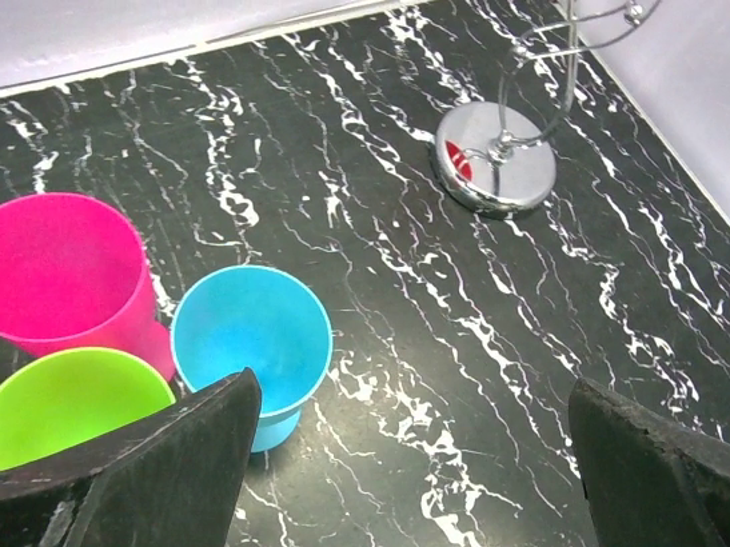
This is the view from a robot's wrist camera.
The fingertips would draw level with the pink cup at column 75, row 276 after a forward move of 0.150 meters.
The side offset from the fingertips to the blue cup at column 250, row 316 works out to 0.105 meters left.
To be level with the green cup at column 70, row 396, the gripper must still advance 0.057 meters.
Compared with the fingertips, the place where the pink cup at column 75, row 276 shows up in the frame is higher.
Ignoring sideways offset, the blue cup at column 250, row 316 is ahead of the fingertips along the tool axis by 0.133 meters.
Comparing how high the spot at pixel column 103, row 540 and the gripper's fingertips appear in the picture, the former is lower.
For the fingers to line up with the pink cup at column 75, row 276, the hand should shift 0.216 meters left.
